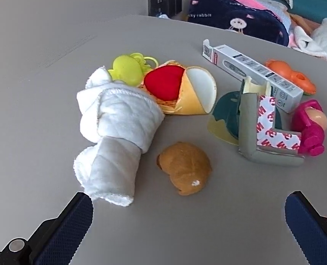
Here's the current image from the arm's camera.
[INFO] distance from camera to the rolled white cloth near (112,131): 7.2 inches
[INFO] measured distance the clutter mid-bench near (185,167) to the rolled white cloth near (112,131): 2.5 inches
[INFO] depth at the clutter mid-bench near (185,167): 6.8 inches
